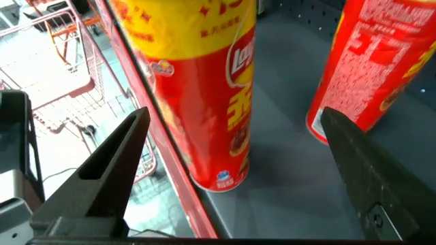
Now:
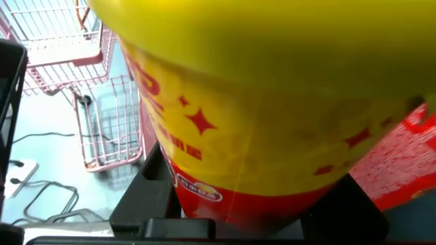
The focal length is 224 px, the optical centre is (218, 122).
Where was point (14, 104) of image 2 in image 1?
[33, 143]
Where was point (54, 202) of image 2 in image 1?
hidden
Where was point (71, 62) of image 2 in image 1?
[68, 95]
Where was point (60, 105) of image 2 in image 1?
[68, 140]
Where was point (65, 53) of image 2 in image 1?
[58, 89]
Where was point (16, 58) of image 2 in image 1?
[22, 104]
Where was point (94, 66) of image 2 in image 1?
[89, 93]
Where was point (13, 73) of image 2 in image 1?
[23, 118]
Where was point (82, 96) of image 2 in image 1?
[86, 126]
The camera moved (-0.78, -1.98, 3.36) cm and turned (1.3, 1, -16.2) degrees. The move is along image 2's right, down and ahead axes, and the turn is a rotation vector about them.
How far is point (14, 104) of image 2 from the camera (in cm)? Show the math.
Match in image 1: (33, 143)
Lens distortion: small
With the camera's turn undone = (33, 143) rotated by (-1.3, -1, 16.2) degrees = (27, 95)
Disparity in x = 27 - 14 = 13 px
Pixels from centre = 27 - 218 = -191 px
Depth = (focal length * move right - pixels from centre * move ahead) / disparity = (224 * (-0.78) - (-191) * 3.36) / 13 = (-174.72 - (-641.76)) / 13 = 467.04 / 13 = 35.9 cm
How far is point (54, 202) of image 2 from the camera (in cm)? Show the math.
Match in image 1: hidden, so can't triangulate
Estimated depth: about 104.8 cm
